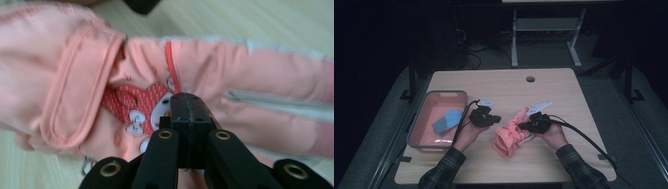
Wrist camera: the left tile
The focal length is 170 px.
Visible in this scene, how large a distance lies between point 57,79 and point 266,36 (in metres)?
0.209

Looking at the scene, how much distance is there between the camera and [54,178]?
0.472 ft

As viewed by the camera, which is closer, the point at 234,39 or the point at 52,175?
the point at 52,175

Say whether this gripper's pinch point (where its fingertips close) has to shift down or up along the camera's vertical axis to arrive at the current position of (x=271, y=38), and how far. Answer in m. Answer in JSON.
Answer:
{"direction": "up", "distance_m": 0.070}

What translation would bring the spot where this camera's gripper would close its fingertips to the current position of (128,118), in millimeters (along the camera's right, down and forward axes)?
(-35, 10, 8)

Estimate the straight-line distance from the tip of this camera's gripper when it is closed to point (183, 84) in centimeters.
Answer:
1.4

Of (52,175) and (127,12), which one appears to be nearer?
(52,175)

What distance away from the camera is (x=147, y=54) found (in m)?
0.113

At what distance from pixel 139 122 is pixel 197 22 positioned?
15.6cm

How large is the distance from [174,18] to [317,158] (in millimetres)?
201

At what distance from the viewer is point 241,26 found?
0.205 m

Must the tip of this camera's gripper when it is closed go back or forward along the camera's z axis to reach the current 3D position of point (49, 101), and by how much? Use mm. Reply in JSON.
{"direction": "back", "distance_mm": 22}

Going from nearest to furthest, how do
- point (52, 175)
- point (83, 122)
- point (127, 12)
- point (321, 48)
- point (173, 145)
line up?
point (173, 145)
point (83, 122)
point (52, 175)
point (321, 48)
point (127, 12)

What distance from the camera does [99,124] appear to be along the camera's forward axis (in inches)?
4.15

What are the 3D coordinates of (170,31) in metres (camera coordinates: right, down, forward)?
(0.005, -0.078, 0.212)

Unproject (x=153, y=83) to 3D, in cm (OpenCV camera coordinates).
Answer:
(-0.9, -0.7, 11.4)

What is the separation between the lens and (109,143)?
0.111 m

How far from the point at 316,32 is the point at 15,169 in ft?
1.092

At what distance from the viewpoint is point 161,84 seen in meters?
0.116

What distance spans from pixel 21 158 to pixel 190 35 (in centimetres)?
21.2

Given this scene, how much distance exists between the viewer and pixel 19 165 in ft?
0.500

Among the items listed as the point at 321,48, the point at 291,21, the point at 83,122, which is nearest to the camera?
the point at 83,122

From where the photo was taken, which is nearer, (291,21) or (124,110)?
(124,110)

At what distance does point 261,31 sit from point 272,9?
1.66 inches

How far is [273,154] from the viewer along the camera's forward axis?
0.391ft

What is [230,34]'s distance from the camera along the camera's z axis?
20.0cm

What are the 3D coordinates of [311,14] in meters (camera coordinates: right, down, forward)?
(0.173, -0.095, 0.203)
